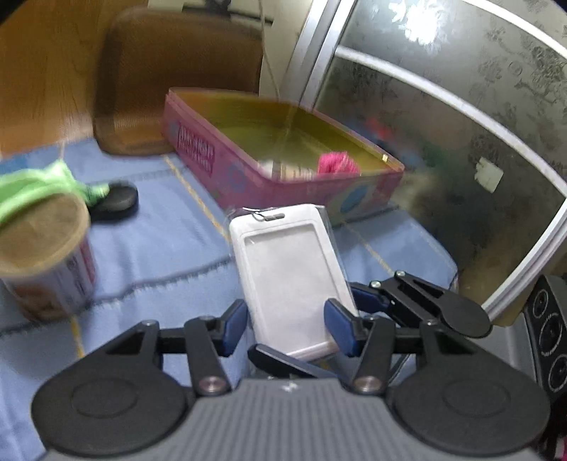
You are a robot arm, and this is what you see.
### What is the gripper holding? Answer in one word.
Case

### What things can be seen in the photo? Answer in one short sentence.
There is a small white case, a pinkish-red open box with pink things inside, a brown round container, a black round object and something light green.

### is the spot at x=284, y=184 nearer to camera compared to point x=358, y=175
yes

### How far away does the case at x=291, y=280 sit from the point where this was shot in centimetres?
14.1 cm

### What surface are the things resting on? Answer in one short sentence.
They are on a table with a greyish-blue covering that has thin yellowish lines.

